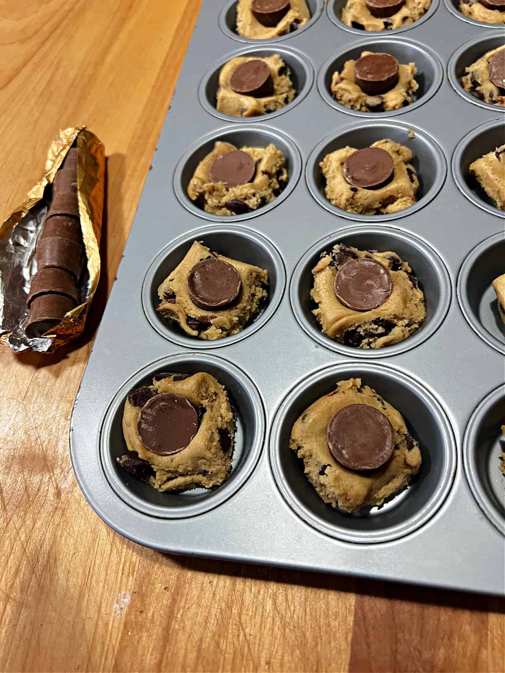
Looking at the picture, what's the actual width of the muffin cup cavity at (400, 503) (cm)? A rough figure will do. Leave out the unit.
5
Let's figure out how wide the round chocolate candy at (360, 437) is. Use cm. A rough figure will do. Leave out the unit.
2
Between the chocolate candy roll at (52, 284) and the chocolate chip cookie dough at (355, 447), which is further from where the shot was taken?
chocolate candy roll
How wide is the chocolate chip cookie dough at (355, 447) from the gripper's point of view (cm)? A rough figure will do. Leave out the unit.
3
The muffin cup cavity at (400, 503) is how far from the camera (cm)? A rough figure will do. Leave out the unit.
19
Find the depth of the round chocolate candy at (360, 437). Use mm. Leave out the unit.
187
